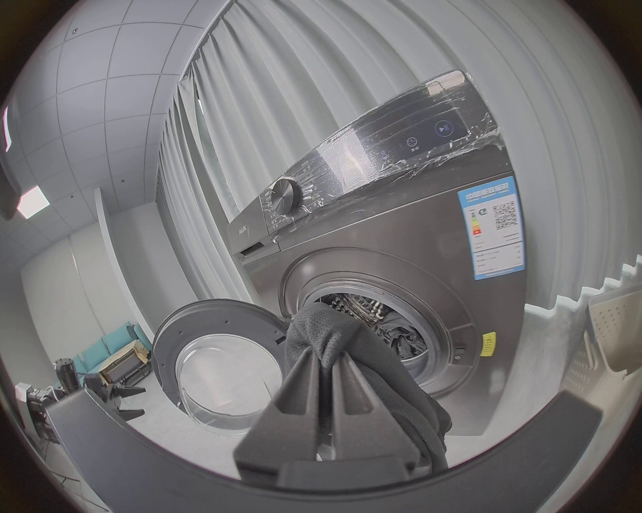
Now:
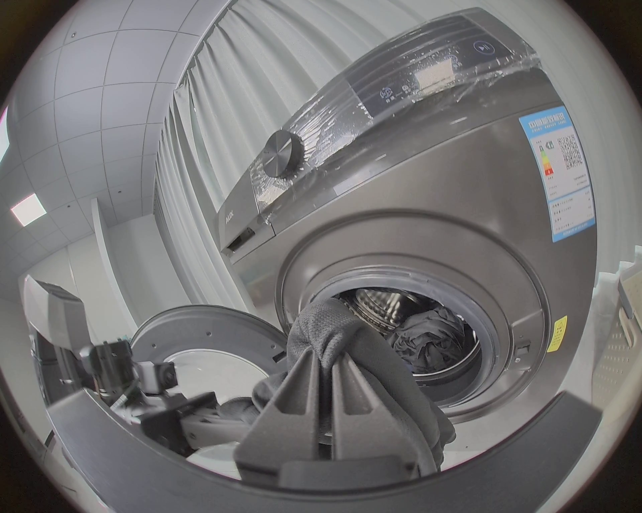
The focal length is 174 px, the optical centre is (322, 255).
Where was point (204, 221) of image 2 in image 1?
[209, 214]
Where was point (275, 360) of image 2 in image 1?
[277, 342]
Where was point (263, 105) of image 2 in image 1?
[268, 107]
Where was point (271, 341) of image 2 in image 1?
[274, 327]
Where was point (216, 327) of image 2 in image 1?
[232, 317]
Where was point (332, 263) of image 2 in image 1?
[321, 274]
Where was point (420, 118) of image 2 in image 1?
[382, 189]
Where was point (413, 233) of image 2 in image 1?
[375, 263]
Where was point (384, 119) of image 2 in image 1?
[356, 188]
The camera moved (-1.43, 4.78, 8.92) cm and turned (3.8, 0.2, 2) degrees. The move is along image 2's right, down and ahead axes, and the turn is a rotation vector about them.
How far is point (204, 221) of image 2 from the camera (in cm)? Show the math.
Match in image 1: (209, 214)
Lens distortion: too large to triangulate
Depth by eye: about 121.6 cm
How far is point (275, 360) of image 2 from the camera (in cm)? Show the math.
Match in image 1: (277, 342)
Lens distortion: too large to triangulate
Depth by eye: about 32.4 cm
